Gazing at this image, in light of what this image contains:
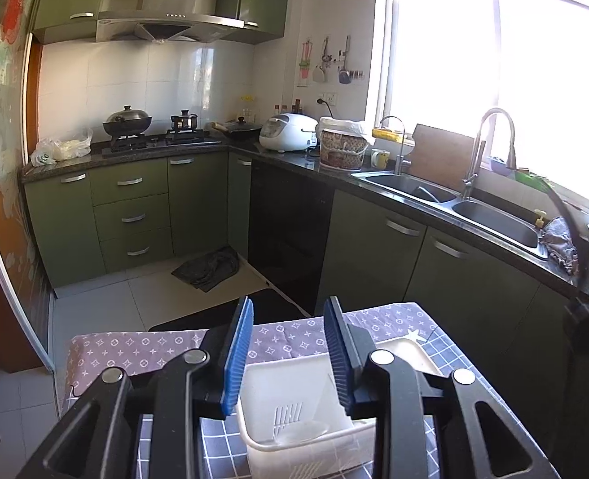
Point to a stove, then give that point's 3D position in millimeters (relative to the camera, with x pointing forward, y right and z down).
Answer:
(155, 139), at (1596, -927, -669)

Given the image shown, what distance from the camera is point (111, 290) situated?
143.5 cm

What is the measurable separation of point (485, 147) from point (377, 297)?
0.886m

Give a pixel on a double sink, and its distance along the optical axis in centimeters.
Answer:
(483, 213), 97.3 centimeters

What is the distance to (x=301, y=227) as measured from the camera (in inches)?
50.42

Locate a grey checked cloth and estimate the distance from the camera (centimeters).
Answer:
[460,357], 36.9 centimeters

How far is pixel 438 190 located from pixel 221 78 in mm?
1807

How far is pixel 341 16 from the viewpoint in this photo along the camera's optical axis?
135.4cm

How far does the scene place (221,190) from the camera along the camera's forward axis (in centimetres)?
175.0

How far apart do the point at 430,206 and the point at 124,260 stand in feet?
5.437

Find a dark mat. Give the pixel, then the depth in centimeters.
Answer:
[209,269], 176.4 centimeters

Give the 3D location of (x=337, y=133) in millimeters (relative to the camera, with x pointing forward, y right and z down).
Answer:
(1104, 184, -450)

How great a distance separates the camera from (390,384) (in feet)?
0.213

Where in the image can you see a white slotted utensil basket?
[290,411]

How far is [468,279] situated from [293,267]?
0.881 m

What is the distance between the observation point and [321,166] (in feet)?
3.944

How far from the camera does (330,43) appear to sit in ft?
4.883

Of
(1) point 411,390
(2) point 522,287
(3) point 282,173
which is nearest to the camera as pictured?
(1) point 411,390

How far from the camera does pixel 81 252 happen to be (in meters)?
1.264

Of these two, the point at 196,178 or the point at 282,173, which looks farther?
the point at 196,178

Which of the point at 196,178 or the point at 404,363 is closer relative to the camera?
the point at 404,363

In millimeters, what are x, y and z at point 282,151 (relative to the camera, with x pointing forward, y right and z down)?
(1458, -66, -479)
